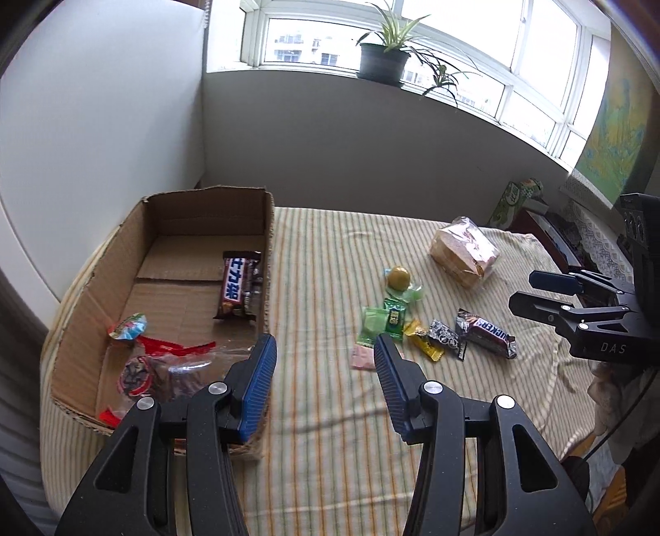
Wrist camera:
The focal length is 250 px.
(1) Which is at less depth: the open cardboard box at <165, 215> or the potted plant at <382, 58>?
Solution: The open cardboard box.
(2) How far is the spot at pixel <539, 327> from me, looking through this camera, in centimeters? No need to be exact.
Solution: About 27 centimeters.
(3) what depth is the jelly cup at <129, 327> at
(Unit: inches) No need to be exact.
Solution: About 7 inches.
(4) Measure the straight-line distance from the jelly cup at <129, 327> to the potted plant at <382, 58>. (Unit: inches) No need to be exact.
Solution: About 31 inches.
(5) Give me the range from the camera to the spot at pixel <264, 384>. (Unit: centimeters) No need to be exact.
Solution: About 9 centimeters.
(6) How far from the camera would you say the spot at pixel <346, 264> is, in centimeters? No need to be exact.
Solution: About 30 centimeters.
